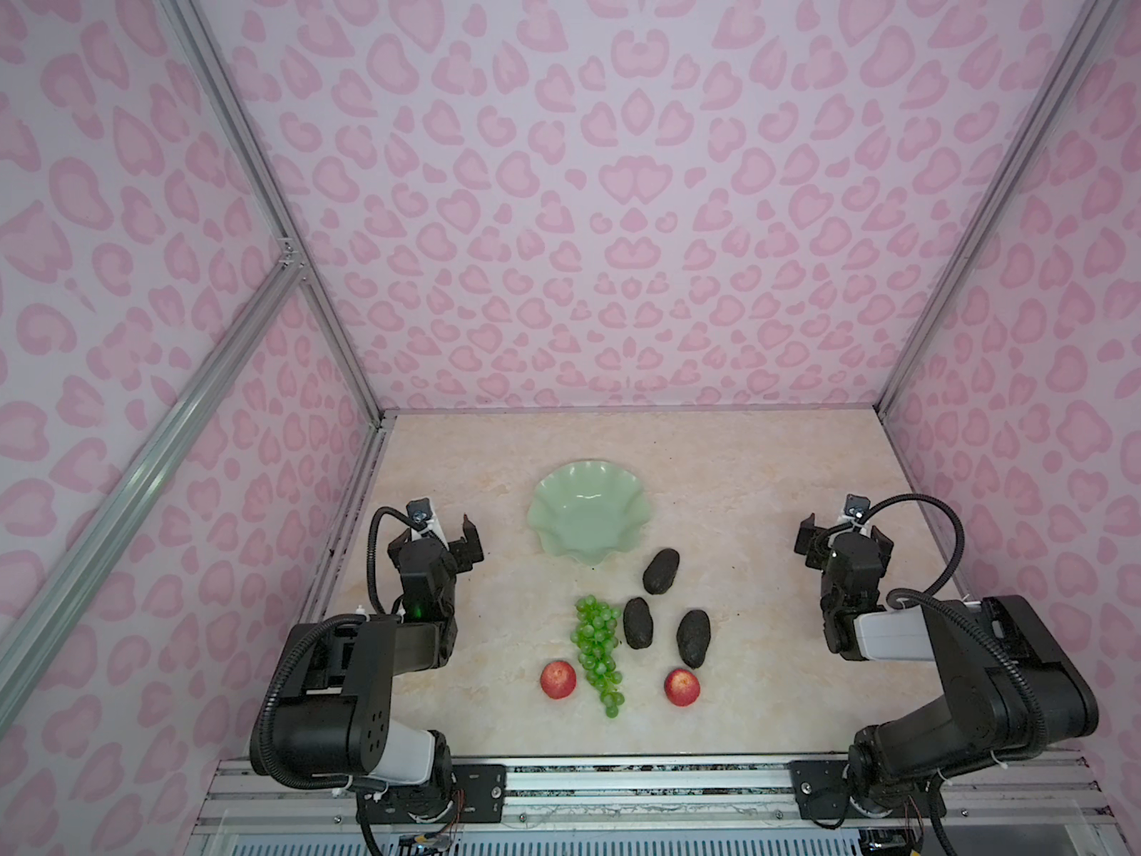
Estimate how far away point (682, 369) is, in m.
1.190
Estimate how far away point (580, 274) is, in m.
1.014
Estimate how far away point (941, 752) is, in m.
0.546
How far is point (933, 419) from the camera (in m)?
1.099
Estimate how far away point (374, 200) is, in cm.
90.5
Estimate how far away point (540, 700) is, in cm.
83.0
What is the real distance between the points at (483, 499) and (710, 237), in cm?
66.3
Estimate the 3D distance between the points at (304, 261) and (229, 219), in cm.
14.7
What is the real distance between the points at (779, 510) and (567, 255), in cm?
63.8
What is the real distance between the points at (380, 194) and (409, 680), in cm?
80.3
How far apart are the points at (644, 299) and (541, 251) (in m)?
0.218
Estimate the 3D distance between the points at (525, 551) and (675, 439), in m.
0.417
